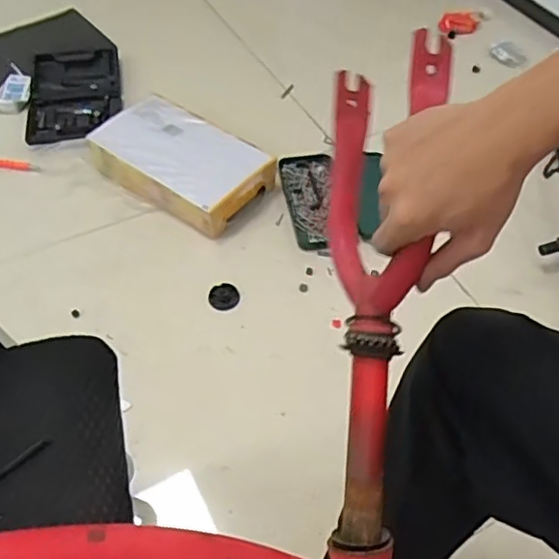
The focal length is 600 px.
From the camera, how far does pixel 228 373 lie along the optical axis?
1002 mm

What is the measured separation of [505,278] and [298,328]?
394 millimetres

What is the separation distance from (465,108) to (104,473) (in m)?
0.366

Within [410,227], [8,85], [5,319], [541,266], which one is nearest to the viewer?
[410,227]

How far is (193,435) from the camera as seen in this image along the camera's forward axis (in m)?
0.932

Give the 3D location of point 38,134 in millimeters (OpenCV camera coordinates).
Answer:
(-534, -322, 1318)

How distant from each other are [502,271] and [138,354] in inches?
26.48

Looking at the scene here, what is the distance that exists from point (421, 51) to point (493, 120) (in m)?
0.090

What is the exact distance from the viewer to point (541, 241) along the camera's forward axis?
115.4cm

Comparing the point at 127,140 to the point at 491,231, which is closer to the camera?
the point at 491,231

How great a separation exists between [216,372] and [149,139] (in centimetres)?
51.4

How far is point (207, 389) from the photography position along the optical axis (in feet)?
3.237

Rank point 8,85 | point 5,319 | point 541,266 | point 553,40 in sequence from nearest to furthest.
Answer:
point 5,319, point 541,266, point 8,85, point 553,40

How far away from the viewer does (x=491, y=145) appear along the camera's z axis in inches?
14.32

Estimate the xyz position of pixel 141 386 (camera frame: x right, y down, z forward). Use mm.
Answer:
(-226, 175, 984)

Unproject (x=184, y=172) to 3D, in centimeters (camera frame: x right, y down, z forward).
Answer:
(-18.6, -20.9, 116.9)

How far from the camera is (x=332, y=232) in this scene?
1.647 ft

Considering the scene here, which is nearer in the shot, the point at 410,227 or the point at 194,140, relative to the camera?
the point at 410,227

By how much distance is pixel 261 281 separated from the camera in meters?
1.108

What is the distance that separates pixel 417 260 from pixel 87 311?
0.776 m

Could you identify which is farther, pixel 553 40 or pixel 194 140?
pixel 553 40

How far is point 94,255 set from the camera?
3.707 feet

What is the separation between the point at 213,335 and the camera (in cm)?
104.2
